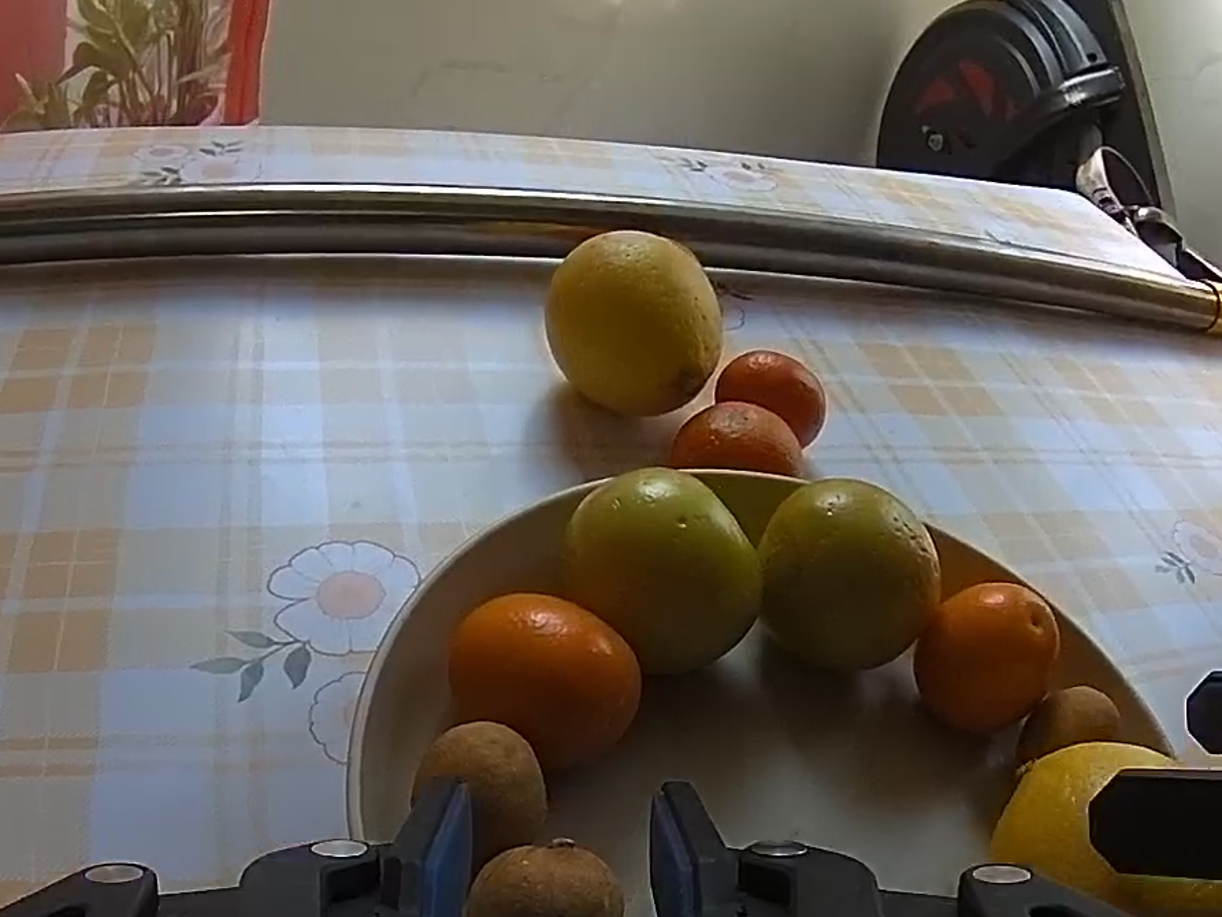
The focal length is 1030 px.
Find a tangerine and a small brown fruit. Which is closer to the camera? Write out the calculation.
Tangerine: pixel (539, 664), depth ~ 20.3 cm
Small brown fruit: pixel (546, 912), depth ~ 17.1 cm
Depths: 17.1 < 20.3
Closer: small brown fruit
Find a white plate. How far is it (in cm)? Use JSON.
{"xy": [843, 763], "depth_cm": 23.4}
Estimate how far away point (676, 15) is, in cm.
137.7
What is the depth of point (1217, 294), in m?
0.482
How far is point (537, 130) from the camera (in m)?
1.461
